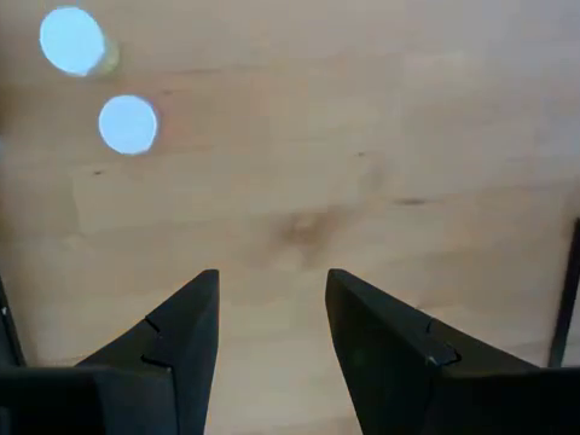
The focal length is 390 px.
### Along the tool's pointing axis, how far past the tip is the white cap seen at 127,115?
90 mm

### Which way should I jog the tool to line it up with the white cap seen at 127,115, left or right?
Left

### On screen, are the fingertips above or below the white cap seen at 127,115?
Below

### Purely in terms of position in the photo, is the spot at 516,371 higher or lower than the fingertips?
Lower

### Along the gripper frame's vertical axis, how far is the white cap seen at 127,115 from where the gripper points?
Up: 40 mm

